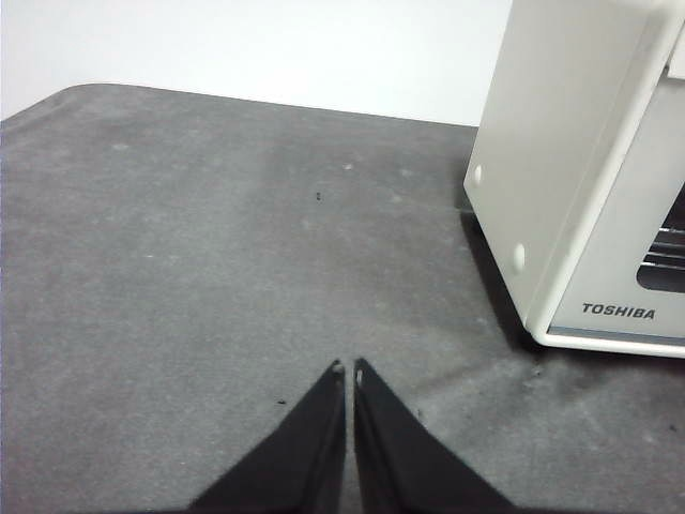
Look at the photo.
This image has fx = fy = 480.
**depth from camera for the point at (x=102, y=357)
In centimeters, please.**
26.8

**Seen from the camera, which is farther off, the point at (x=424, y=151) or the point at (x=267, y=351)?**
point at (x=424, y=151)

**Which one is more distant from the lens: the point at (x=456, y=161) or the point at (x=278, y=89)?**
point at (x=278, y=89)

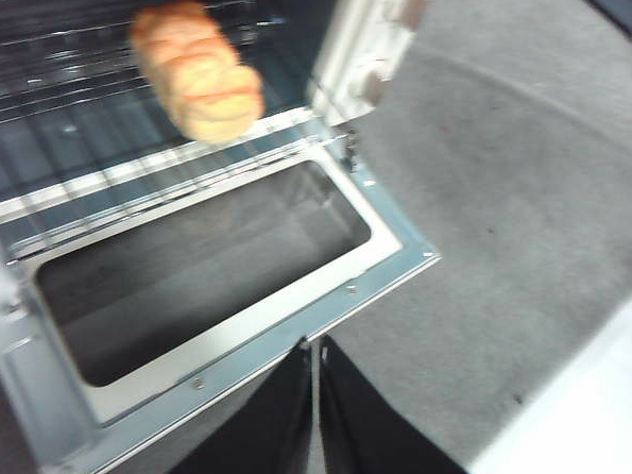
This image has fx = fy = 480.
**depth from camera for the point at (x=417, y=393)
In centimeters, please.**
36.4

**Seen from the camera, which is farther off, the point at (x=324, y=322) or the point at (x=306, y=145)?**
point at (x=306, y=145)

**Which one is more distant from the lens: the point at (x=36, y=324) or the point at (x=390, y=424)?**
point at (x=36, y=324)

